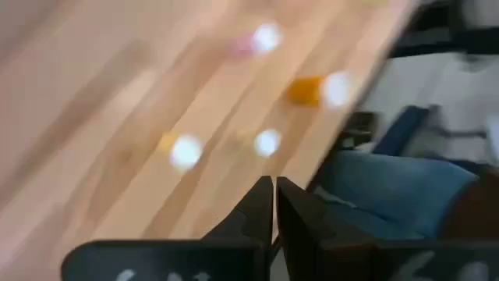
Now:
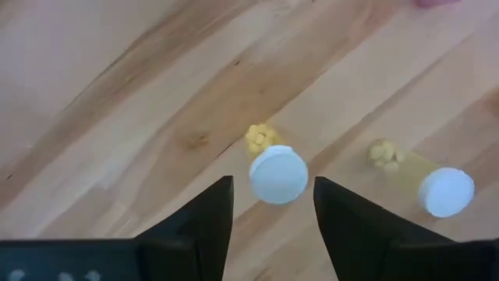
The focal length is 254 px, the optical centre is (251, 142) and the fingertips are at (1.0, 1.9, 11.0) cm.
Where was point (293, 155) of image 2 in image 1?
[193, 145]
